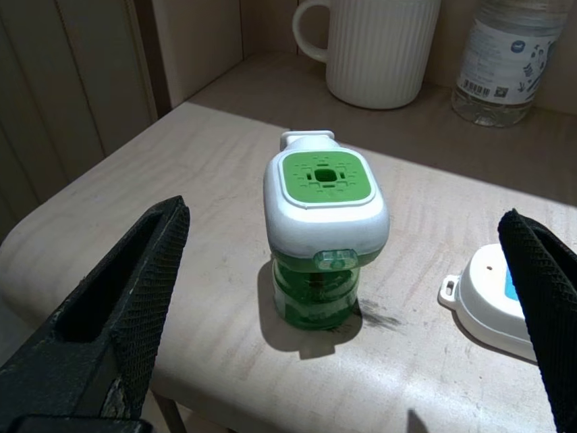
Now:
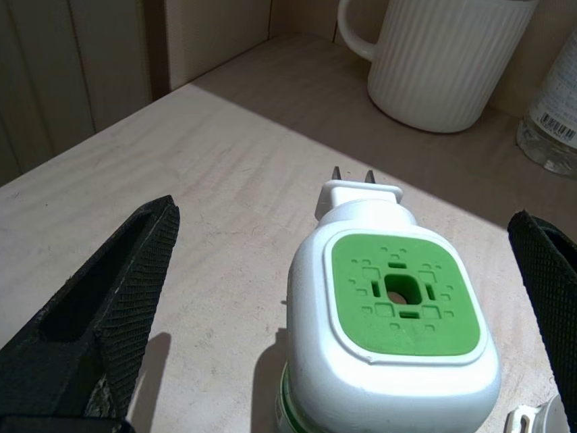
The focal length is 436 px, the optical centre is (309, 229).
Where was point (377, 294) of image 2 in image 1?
[310, 178]
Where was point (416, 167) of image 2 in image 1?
[369, 136]
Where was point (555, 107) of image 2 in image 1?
[471, 73]
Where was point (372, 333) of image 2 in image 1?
[306, 195]
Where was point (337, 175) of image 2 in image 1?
hidden
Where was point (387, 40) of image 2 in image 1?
[333, 43]
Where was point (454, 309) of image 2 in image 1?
[356, 181]
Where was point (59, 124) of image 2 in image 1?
[75, 165]
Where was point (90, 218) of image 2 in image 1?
[129, 201]
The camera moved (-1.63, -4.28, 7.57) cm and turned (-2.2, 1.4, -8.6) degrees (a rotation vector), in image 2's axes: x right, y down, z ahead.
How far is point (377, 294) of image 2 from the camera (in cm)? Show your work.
Same point in image 1: (310, 178)
Lens distortion: small
Corrected for the turn = (310, 178) rotated by (2.2, -1.4, 8.6) degrees = (308, 161)
Shift in y = 161 - 294 = -133 px
Pixels from centre = 161 - 229 = -68 px
Depth = (focal length · move down - pixels from centre · move ahead) / shift = (436 · (-4.28) - (-68) · 7.57) / (-133) = (-1866.08 - (-514.76)) / (-133) = -1351.32 / (-133) = 10.2 cm
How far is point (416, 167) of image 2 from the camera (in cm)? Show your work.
Same point in image 1: (369, 136)
Lens distortion: small
Corrected for the turn = (369, 136) rotated by (2.2, -1.4, 8.6) degrees = (373, 128)
Shift in x = 373 - 416 = -43 px
Pixels from centre = 373 - 309 = 64 px
Depth = (focal length · move right - pixels from centre · move ahead) / shift = (436 · (-1.63) - 64 · 7.57) / (-43) = (-710.68 - 484.48) / (-43) = -1195.16 / (-43) = 27.8 cm
